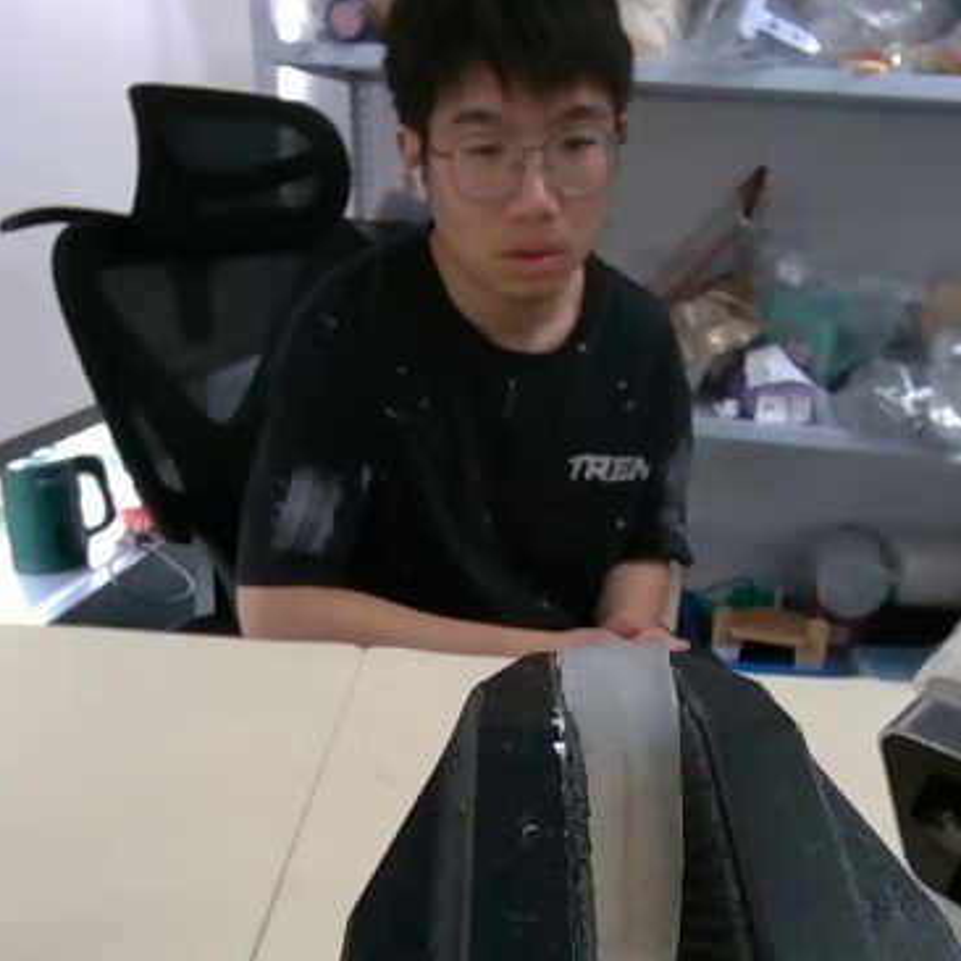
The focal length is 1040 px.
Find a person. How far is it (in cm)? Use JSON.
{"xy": [489, 426], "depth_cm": 90.2}
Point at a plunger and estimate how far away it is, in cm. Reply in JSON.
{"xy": [623, 846], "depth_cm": 8.4}
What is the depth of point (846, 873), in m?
0.07
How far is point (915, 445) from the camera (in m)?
1.43
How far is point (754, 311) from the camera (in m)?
1.48
